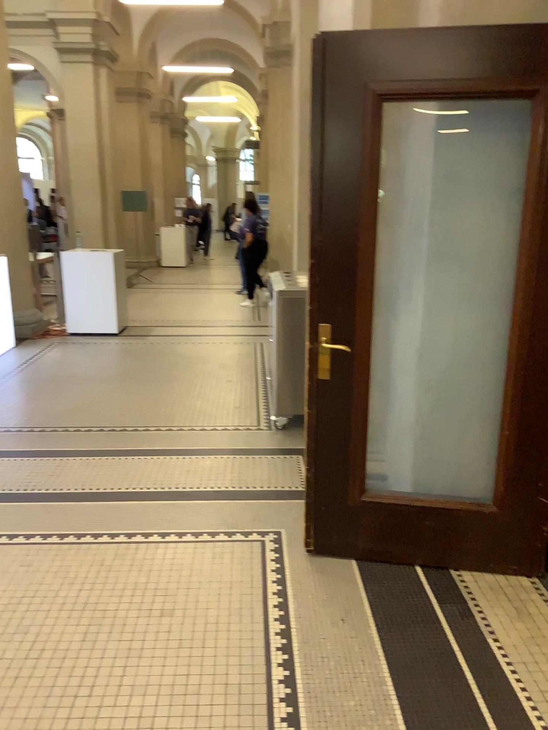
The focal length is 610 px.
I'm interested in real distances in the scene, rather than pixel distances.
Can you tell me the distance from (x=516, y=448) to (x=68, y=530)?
211 cm

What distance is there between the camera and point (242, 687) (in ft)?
6.63

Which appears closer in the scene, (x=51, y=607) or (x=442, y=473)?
(x=51, y=607)

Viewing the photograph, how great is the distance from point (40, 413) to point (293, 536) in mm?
2522

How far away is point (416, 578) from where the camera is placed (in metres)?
2.60

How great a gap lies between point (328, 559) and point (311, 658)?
64 centimetres

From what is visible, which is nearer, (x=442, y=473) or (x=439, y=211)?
(x=439, y=211)

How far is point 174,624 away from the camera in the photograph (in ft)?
7.60

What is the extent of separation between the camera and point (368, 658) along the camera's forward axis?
216cm

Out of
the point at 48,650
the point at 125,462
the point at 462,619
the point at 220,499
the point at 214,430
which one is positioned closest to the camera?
the point at 48,650

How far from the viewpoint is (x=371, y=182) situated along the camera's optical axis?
92.4 inches

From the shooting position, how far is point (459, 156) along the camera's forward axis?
8.11 feet

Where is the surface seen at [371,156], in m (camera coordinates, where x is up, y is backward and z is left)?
(0.79, -2.32, -0.37)

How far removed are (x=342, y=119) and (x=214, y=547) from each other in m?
1.94

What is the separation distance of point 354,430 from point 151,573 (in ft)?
3.52

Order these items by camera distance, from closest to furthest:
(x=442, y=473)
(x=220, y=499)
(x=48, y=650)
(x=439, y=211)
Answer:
(x=48, y=650), (x=439, y=211), (x=442, y=473), (x=220, y=499)

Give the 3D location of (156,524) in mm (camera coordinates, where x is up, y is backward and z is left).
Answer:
(-810, -3047, 591)

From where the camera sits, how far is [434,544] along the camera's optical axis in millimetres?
2691

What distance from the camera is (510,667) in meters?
2.10

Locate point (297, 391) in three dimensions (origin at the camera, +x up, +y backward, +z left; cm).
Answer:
(-18, -398, -14)

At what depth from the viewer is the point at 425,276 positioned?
2623 millimetres

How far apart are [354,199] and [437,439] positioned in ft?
3.83

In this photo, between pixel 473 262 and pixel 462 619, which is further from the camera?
pixel 473 262
